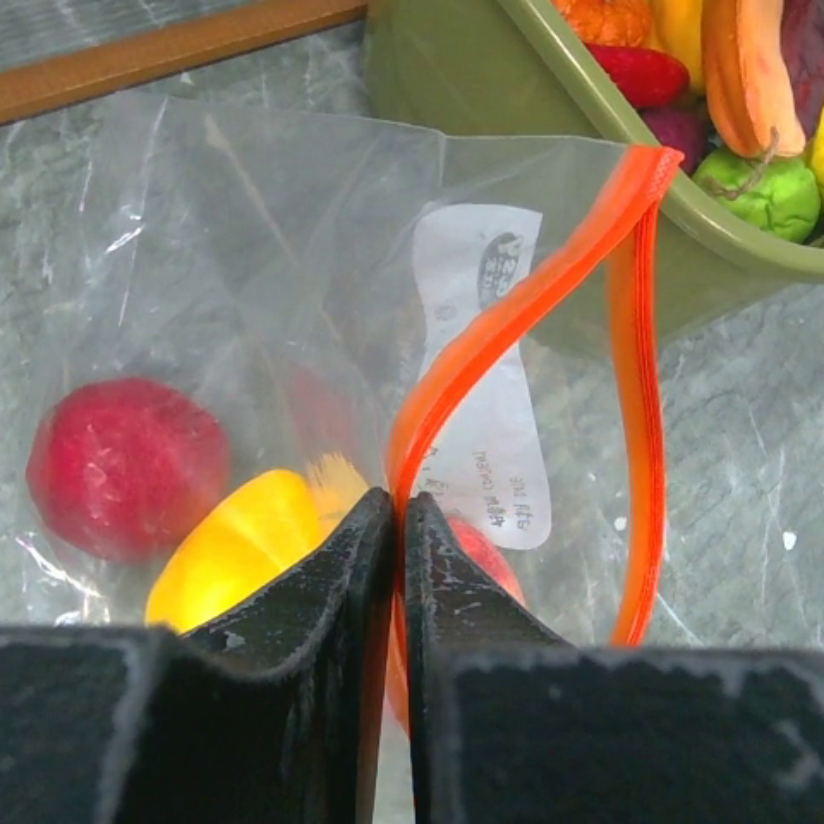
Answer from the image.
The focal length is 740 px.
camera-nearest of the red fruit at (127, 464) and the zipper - The zipper.
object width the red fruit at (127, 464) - 2.9 inches.
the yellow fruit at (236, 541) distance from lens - 10.8 inches.
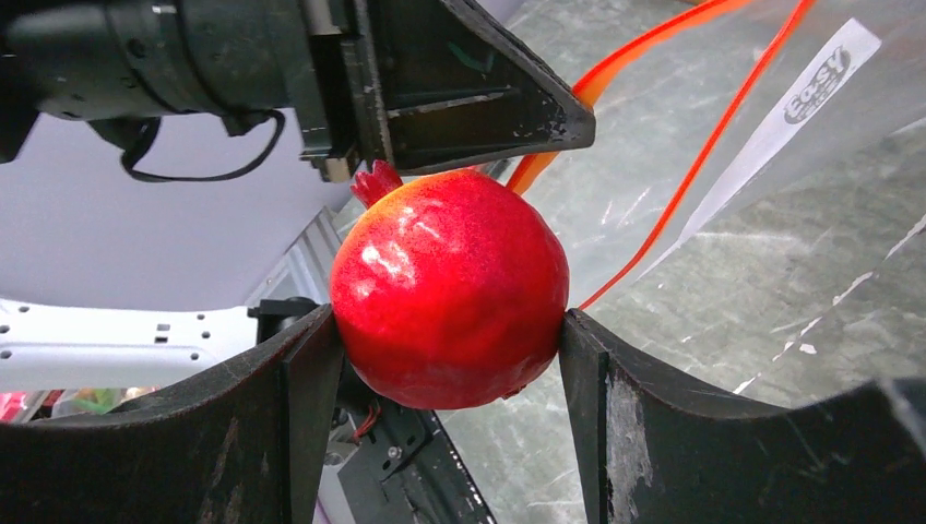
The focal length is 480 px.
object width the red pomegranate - 2.6 inches.
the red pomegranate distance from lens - 4.7 inches.
